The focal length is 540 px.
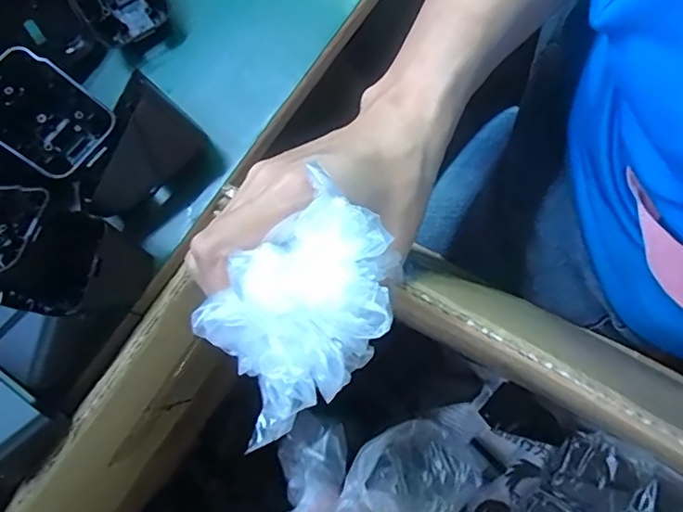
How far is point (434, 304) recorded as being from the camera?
25.0 centimetres

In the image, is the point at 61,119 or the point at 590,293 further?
the point at 590,293

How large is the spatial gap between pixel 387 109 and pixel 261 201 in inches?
3.29

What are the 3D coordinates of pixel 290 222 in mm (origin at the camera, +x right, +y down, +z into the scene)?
(-19, -12, 198)

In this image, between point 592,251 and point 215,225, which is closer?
point 215,225

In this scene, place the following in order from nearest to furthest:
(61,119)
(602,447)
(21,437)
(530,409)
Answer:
1. (21,437)
2. (61,119)
3. (602,447)
4. (530,409)

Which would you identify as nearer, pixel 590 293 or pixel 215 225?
pixel 215 225

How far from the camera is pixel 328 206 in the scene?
0.20 meters

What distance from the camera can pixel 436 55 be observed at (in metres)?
0.26

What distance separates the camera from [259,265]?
195 millimetres

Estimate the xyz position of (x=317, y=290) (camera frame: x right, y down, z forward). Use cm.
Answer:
(-0.8, 1.2, 18.9)

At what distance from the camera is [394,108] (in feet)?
0.83

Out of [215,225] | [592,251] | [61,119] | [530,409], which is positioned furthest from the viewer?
[530,409]

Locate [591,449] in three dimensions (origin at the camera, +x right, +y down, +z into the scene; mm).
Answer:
(216, 167, 466)

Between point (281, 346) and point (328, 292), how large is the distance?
31 millimetres

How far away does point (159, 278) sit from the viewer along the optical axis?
27.9 centimetres

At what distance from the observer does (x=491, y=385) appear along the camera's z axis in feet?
1.73

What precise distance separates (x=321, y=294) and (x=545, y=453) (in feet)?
1.40

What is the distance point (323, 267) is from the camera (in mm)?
191

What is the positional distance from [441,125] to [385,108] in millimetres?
27

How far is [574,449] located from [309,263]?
0.39m

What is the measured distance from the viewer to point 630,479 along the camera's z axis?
45.9cm

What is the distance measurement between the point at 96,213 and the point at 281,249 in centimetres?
11.4
